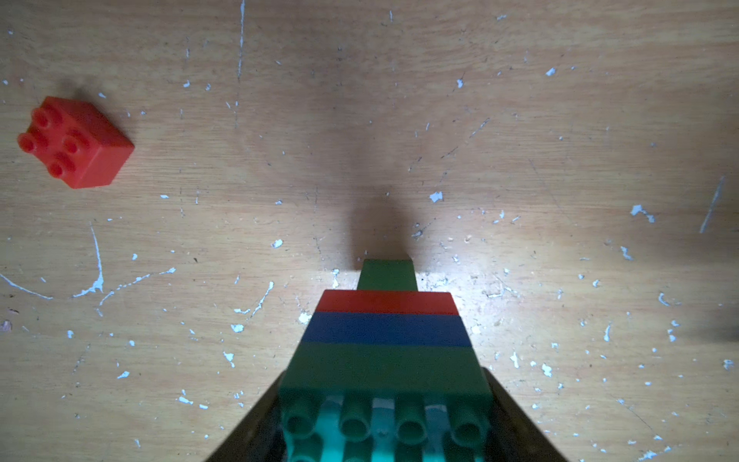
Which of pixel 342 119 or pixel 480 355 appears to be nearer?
pixel 342 119

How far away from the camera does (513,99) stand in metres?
0.134

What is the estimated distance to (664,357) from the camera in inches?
6.97

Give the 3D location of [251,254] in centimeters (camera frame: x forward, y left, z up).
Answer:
(16.5, 7.9, -1.3)

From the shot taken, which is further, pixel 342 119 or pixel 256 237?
pixel 256 237

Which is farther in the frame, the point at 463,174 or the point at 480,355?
the point at 480,355

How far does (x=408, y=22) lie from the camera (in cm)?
12.6

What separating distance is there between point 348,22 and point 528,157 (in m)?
0.114

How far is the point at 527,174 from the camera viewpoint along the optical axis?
0.145 m

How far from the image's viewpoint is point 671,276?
6.30 inches

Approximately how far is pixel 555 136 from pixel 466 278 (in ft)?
0.291

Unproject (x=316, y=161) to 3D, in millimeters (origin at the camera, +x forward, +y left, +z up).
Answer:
(147, 33, 38)

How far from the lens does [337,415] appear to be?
7.2 centimetres

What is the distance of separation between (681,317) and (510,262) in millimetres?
121

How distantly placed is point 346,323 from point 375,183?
0.079 metres

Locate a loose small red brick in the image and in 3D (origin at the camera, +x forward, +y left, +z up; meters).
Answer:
(76,142), at (0.132, 0.153, 0.043)

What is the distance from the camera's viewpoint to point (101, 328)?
0.608ft

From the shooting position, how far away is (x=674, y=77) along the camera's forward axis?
0.129 metres
